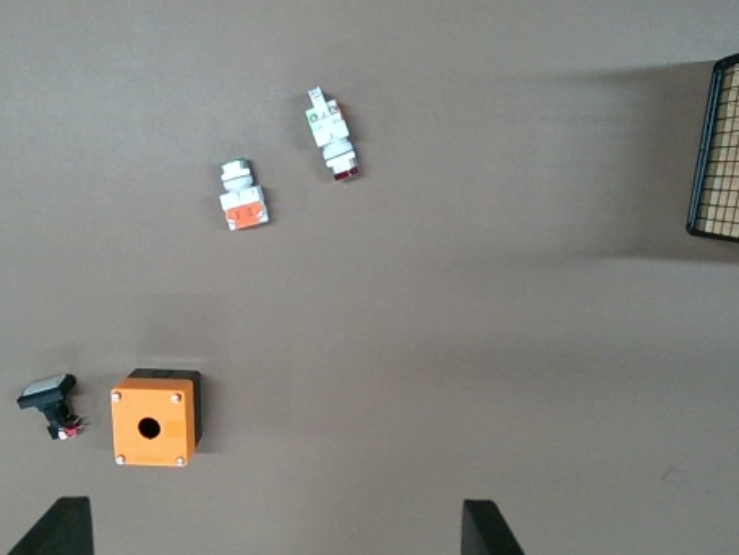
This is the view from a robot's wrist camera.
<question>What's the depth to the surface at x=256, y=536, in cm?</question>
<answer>I'd say 66.6 cm.</answer>
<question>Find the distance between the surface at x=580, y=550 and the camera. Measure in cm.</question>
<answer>Looks like 67.9 cm.</answer>
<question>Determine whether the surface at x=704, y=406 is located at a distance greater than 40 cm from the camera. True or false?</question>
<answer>True.</answer>
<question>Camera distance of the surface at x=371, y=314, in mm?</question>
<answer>Around 629 mm.</answer>
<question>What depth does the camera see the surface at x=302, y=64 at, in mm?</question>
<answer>About 588 mm.</answer>
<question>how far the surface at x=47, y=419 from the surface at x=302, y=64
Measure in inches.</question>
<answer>17.2 in</answer>
